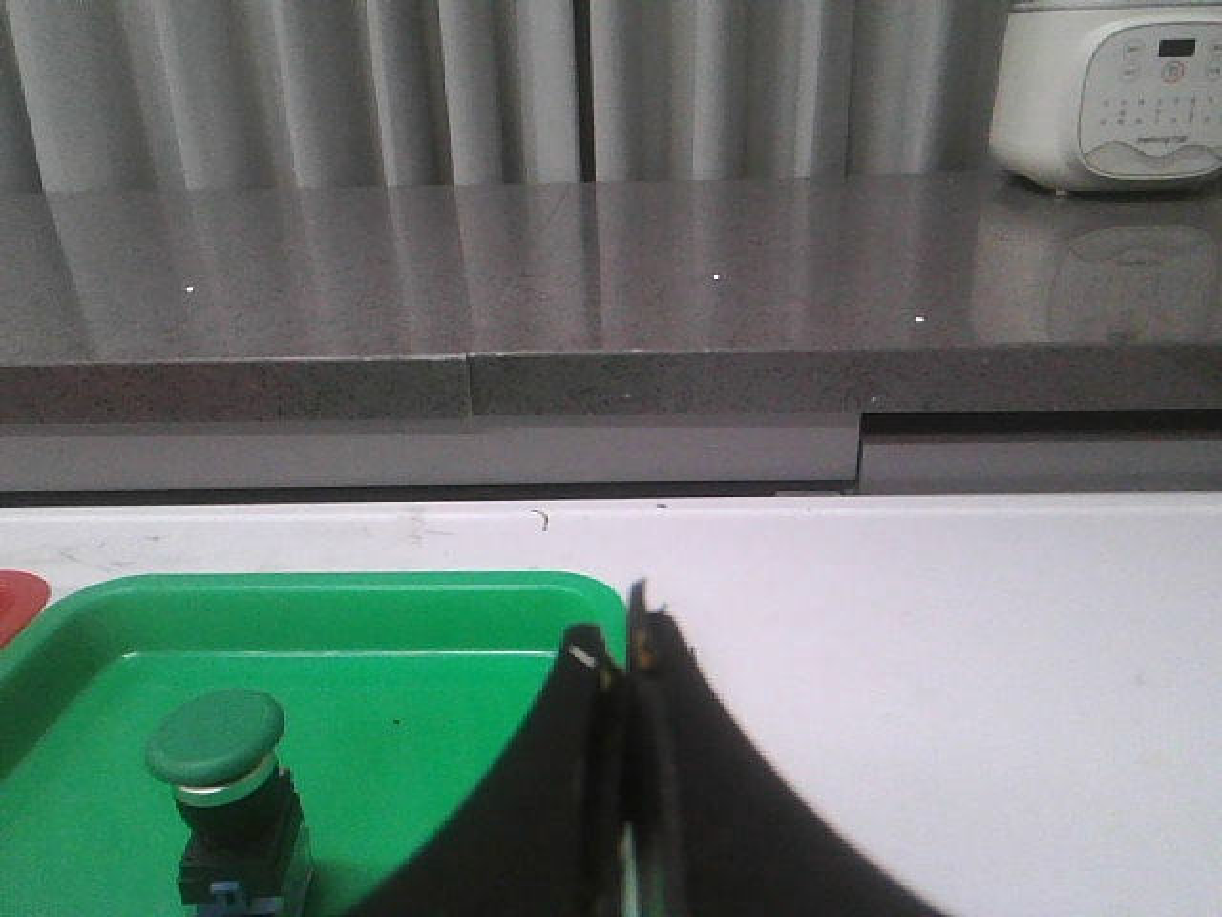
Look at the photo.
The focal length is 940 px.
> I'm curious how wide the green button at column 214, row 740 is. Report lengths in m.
roughly 0.036 metres
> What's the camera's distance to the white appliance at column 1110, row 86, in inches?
roughly 32.6 inches
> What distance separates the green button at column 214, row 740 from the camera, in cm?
roughly 27.2 centimetres
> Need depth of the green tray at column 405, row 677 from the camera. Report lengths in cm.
roughly 41.4 centimetres
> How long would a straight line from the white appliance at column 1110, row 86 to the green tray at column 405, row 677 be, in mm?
roughly 787 millimetres
